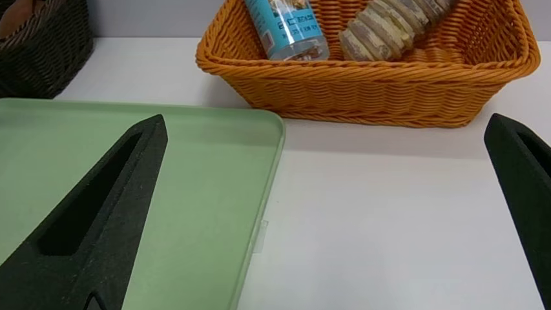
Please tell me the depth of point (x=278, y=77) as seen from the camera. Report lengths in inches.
14.1
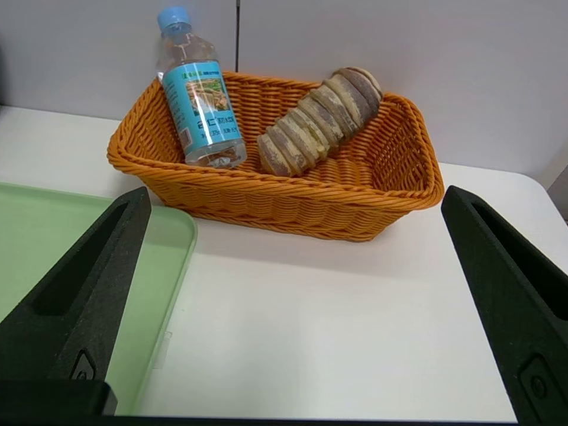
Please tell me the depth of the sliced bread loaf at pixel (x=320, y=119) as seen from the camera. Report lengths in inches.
16.0
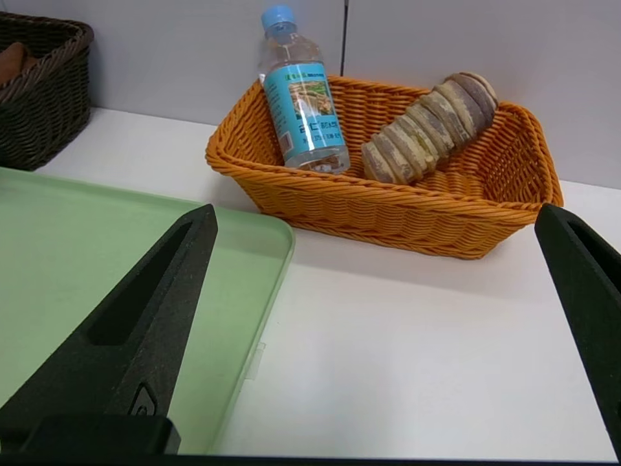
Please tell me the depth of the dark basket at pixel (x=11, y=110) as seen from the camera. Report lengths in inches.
16.0
